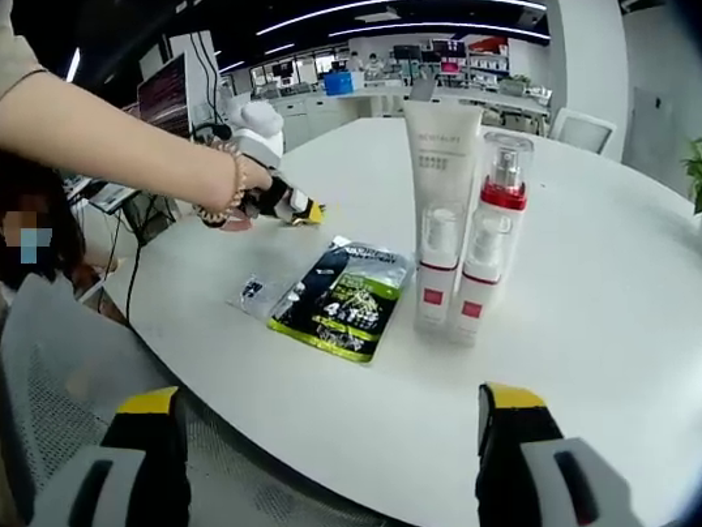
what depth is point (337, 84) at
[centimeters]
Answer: 232.7 centimeters.
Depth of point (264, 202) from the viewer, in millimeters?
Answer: 308 millimeters.
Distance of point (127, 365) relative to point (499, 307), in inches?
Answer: 16.9 inches.
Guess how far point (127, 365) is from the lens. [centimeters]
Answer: 23.2 centimeters.
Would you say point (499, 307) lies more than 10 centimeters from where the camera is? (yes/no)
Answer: Yes.
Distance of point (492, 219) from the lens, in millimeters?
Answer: 162 millimeters.
